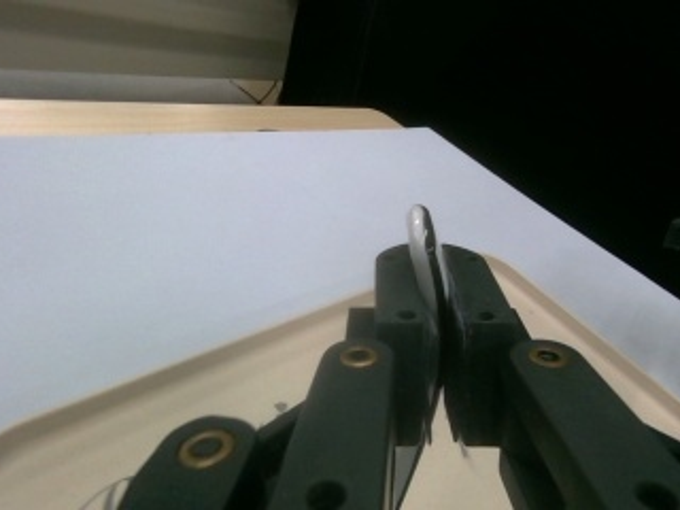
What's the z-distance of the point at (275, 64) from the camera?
172.1 centimeters
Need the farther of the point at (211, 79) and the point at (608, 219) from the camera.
the point at (211, 79)
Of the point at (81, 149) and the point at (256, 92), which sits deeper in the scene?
the point at (256, 92)
